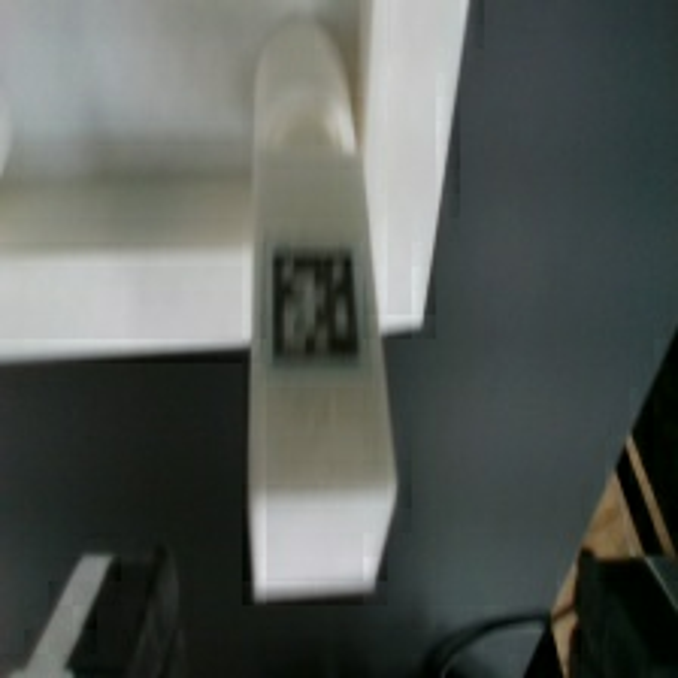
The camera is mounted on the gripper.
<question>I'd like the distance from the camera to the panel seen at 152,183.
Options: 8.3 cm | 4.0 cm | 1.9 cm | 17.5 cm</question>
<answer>17.5 cm</answer>
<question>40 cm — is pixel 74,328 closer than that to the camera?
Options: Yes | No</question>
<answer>Yes</answer>
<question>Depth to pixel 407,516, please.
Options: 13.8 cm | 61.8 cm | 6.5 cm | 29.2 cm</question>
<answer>29.2 cm</answer>
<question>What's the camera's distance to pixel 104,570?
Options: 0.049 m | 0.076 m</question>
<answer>0.076 m</answer>
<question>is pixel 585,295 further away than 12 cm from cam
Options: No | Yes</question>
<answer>Yes</answer>
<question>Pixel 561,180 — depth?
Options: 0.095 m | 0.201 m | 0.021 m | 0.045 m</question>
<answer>0.201 m</answer>
